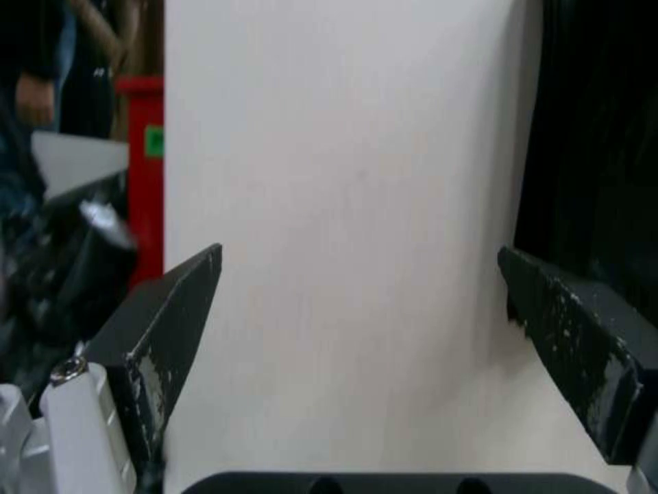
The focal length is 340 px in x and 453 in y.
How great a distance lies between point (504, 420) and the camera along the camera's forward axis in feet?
1.438

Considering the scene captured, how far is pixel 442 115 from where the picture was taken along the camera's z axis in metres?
0.402

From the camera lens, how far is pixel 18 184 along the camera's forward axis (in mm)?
642

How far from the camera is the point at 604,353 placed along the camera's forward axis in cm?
7.8

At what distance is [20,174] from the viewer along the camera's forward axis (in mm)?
642

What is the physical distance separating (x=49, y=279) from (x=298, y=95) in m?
0.529

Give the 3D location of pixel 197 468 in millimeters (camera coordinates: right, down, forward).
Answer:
(-205, 255, 518)

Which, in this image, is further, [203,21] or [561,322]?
[203,21]

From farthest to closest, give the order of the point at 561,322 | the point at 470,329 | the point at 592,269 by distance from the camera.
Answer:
the point at 470,329
the point at 592,269
the point at 561,322

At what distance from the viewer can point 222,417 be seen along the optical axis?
50.1 centimetres

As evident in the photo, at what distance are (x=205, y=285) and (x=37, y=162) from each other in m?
0.780

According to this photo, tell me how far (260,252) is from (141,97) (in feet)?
1.170

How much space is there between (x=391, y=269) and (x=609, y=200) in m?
0.234

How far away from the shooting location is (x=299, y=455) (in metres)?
0.489

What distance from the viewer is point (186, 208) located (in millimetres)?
468

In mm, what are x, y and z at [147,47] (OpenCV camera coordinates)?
(-471, -389, 855)

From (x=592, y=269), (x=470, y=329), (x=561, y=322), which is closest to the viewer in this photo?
(x=561, y=322)

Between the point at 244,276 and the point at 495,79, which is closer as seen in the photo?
the point at 495,79

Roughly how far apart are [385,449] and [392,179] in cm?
27.9

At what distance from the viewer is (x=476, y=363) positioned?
0.435 metres

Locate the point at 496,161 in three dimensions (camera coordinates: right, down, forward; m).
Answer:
(0.200, -0.079, 0.400)

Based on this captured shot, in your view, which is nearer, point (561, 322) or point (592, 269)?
point (561, 322)

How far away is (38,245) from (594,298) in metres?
0.816
